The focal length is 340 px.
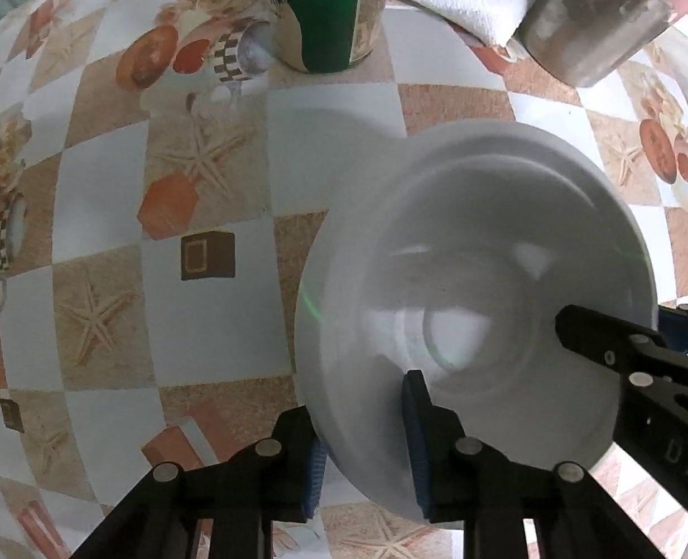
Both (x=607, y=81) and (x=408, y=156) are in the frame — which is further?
(x=607, y=81)

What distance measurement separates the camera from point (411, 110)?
146mm

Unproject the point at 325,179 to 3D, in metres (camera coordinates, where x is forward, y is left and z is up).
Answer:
(0.141, 0.008, 0.042)

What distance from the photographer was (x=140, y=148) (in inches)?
5.39

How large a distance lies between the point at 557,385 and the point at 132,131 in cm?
22.9

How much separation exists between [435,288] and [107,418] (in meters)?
0.16

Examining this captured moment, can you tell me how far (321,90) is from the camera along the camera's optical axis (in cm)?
14.4

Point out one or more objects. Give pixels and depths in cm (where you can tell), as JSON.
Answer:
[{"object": "white bowl", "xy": [465, 273], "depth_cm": 13.2}, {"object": "steel cup", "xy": [615, 5]}]

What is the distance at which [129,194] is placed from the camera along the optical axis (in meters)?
0.14

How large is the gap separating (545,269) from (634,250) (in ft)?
0.13

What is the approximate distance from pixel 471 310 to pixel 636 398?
7.7cm

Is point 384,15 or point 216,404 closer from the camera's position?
point 216,404

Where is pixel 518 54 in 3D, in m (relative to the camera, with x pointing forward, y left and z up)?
(0.155, -0.101, 0.138)

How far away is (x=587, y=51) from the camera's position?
0.12 metres

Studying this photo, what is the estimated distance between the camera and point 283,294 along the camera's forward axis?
0.447 ft

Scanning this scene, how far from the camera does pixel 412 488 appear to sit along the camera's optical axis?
87 millimetres

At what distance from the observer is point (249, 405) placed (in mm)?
132

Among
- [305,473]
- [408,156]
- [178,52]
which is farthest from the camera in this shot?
[178,52]
